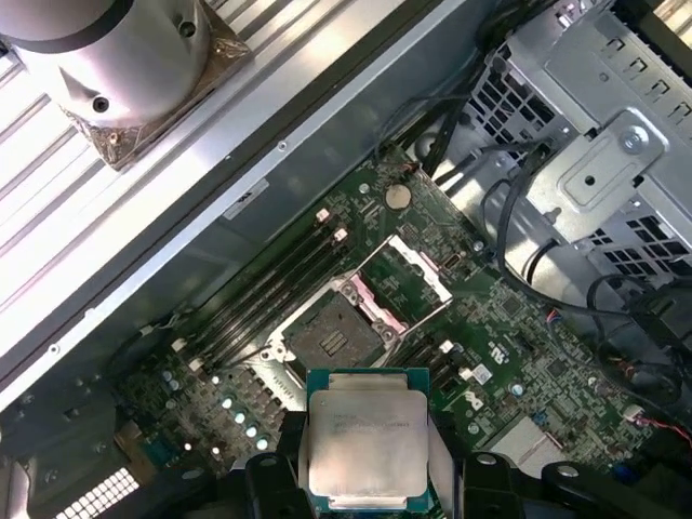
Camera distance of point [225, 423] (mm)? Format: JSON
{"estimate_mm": 332}
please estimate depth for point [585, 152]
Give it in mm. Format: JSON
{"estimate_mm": 258}
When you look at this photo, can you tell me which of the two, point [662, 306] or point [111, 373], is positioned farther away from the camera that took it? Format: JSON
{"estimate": "point [111, 373]"}
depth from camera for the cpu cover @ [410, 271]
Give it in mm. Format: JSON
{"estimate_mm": 337}
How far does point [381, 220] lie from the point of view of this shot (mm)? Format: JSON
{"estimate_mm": 341}
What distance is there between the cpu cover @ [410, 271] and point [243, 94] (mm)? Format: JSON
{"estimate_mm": 213}
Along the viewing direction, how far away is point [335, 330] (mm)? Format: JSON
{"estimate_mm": 332}
